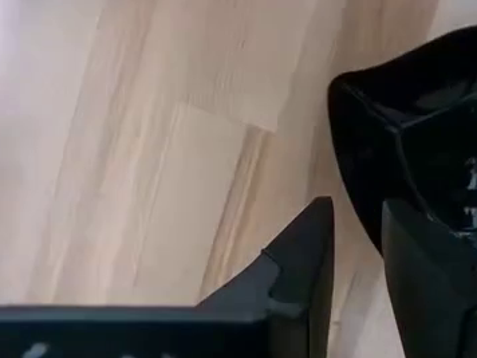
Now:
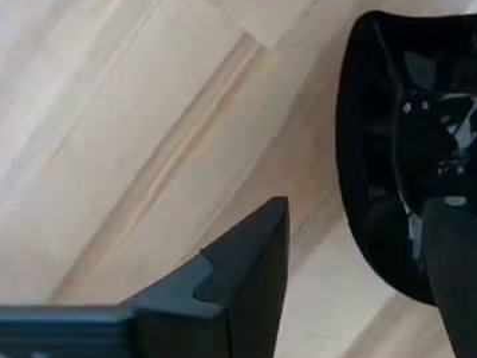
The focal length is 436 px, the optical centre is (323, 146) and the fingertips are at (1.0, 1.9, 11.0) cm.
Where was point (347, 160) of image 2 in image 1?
[366, 210]
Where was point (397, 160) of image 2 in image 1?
[417, 188]
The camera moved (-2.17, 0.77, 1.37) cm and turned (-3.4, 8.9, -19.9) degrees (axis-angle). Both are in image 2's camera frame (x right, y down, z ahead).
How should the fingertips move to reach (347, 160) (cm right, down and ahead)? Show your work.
Match in image 1: (366, 210)
Lens distortion: small
With the camera's turn undone = (366, 210) rotated by (3.4, -8.9, 19.9) degrees = (280, 183)
Shift in x = 280 - 347 = -67 px
Pixels from centre = 280 - 323 = -43 px
Depth = (focal length * move right - pixels from centre * move ahead) / shift = (436 * (-2.17) - (-43) * 1.37) / (-67) = (-946.12 - (-58.91)) / (-67) = -887.21 / (-67) = 13.2 cm
Right of the camera = (x - centre x) * depth / focal length = (347 - 323) * 13.2 / 436 = 0.7 cm
Down from the camera = (y - centre y) * depth / focal length = (160 - 146) * 13.2 / 436 = 0.4 cm
Offset = (right, down, depth) - fingertips = (0.7, 0.4, 13.2) - (1.0, 1.9, 11.0) = (-0.3, -1.5, 2.2) cm
Would closing now pinch that exact spot? no
